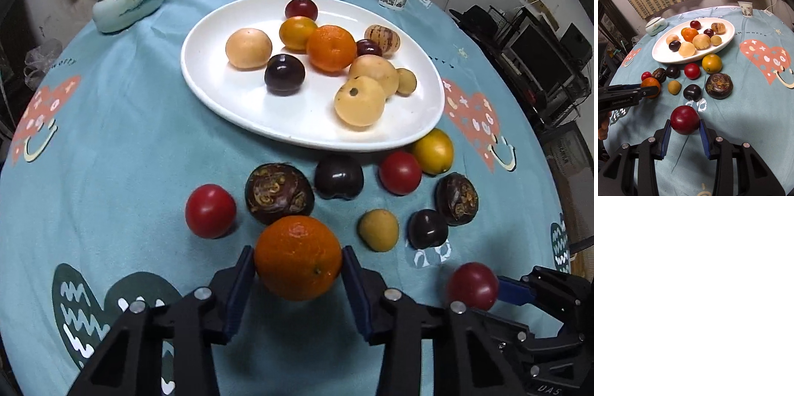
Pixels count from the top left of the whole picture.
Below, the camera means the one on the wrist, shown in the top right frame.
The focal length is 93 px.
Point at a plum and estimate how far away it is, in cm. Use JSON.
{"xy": [684, 120], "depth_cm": 10.3}
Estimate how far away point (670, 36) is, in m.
0.242
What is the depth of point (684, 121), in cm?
10.3
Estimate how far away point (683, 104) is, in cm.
16.9
